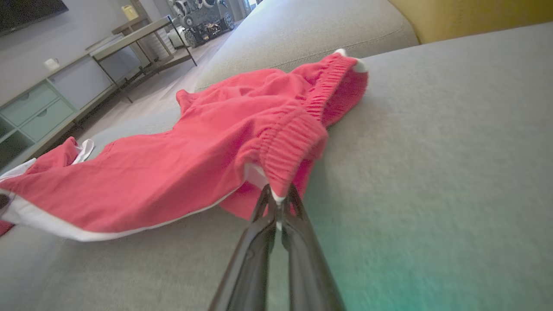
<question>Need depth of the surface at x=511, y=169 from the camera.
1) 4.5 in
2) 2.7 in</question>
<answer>1</answer>
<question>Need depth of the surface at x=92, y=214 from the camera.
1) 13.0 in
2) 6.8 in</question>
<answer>2</answer>
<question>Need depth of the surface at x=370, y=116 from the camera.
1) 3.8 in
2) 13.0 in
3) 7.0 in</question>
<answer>3</answer>
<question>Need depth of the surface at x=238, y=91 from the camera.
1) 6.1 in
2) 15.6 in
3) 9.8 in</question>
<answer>3</answer>
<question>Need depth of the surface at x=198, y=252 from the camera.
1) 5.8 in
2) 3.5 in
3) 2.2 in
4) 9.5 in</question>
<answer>1</answer>
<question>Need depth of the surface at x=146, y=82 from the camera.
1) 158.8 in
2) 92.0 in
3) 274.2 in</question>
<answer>2</answer>
